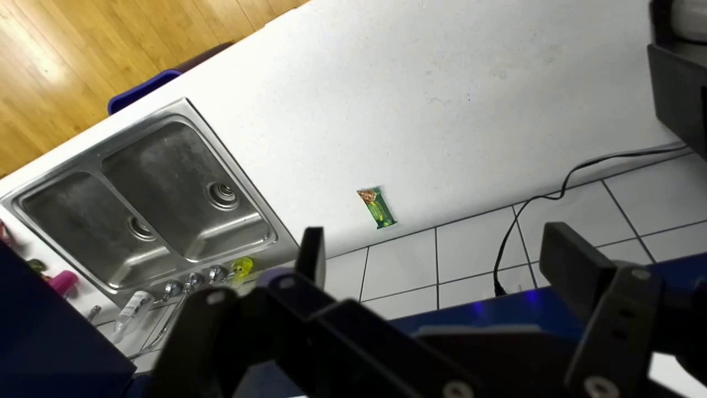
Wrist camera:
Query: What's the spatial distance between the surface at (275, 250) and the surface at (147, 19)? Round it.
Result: 147 cm
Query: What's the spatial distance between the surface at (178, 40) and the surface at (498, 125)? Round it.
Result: 172 cm
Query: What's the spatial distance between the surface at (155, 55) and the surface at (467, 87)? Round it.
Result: 179 cm
